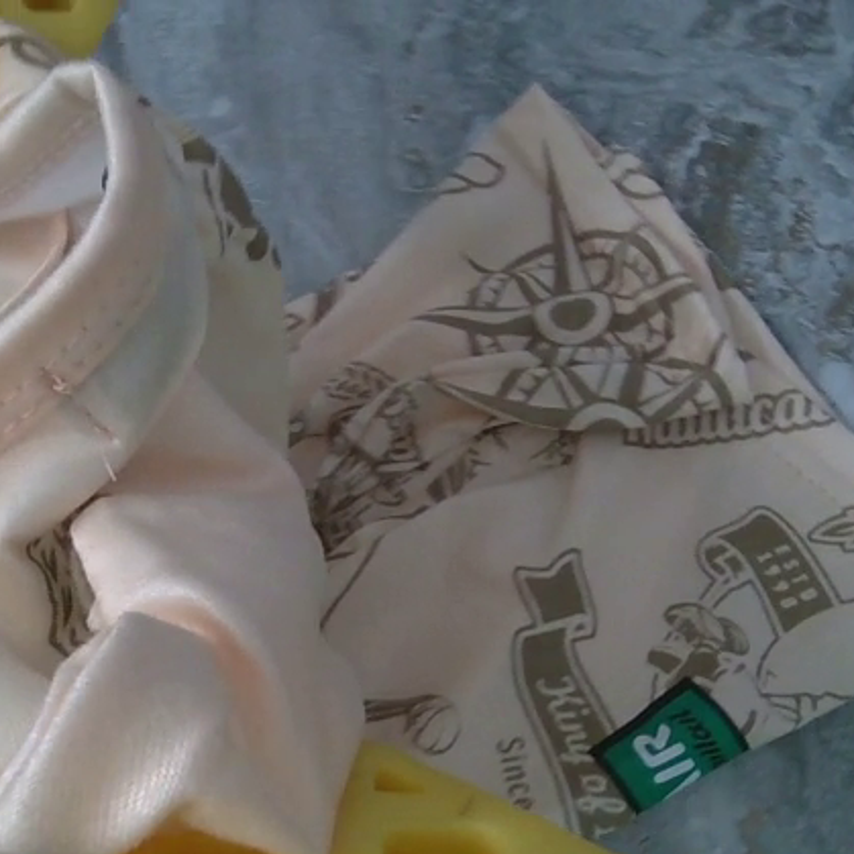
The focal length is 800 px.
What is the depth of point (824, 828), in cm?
20.1
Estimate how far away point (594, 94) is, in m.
0.30
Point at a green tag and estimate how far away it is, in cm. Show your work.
Location: (683, 734)
Edge pixels: (619, 787), (721, 710)
Apparent size = √((721 − 619)² + (787 − 710)²) = 128 px
Real size ≈ 3.5 cm
Depth = focal length × real size / apparent size = 800 × 3.5 / 128 = 21.9 cm
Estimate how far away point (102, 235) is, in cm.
8.4
